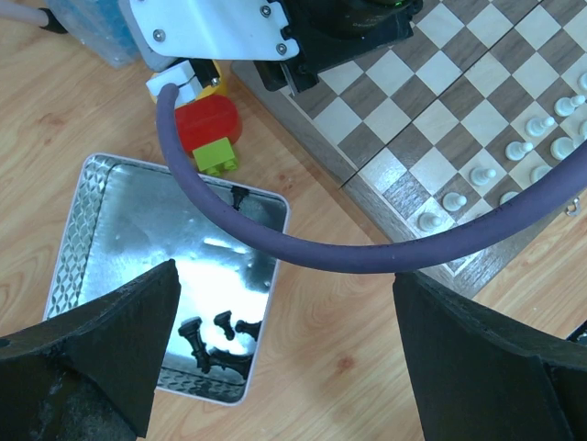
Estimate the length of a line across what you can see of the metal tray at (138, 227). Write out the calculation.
Physical span ≈ 17.8 cm
Edge pixels: (60, 252), (268, 304)
Span in the image = √((268 - 60)² + (304 - 252)²) = 214 px
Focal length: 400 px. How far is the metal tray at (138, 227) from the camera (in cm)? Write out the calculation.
Distance = focal length · physical span / span in the image = 400 · 17.8 / 214 = 33.3 cm
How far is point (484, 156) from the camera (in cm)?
33.7
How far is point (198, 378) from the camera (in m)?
0.348
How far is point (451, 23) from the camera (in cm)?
34.1
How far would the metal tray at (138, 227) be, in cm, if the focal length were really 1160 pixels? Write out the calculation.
Distance = focal length · physical span / span in the image = 1160 · 17.8 / 214 = 96.5 cm
